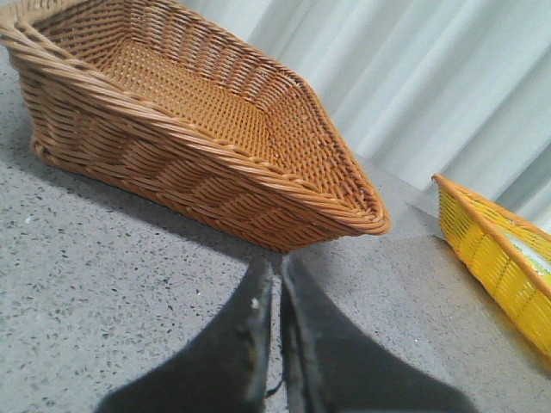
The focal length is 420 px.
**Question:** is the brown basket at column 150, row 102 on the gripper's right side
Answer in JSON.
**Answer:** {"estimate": false}

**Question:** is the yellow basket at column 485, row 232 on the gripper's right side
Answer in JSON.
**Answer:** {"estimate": true}

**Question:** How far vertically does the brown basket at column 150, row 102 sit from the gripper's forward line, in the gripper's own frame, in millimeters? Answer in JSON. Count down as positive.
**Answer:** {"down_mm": -39}

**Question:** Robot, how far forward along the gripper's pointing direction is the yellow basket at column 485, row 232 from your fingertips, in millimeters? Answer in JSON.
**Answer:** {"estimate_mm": 318}

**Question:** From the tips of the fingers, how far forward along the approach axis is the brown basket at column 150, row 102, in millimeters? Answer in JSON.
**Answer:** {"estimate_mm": 107}

